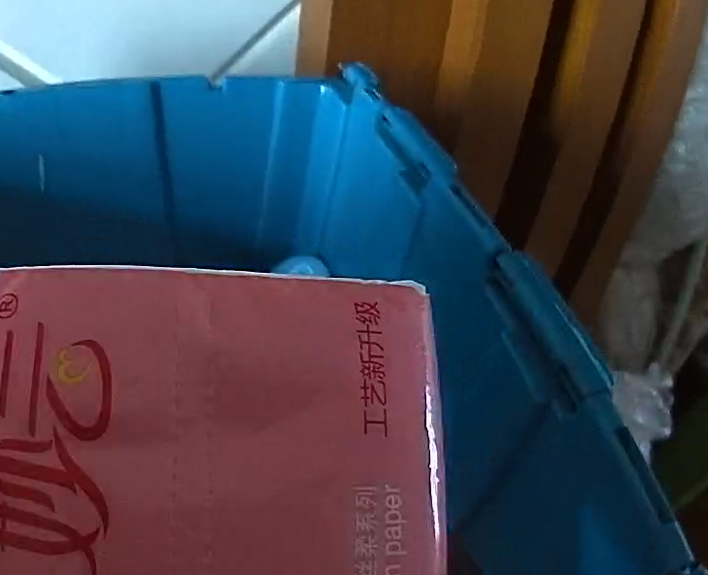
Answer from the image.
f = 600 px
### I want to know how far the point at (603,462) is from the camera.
Maybe 145 mm.

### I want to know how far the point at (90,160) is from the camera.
Maybe 314 mm.

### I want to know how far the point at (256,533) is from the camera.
Maybe 87 mm.

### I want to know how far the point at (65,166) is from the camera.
Maybe 310 mm.

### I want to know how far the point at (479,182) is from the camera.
Maybe 581 mm.

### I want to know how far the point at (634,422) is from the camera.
Maybe 677 mm.

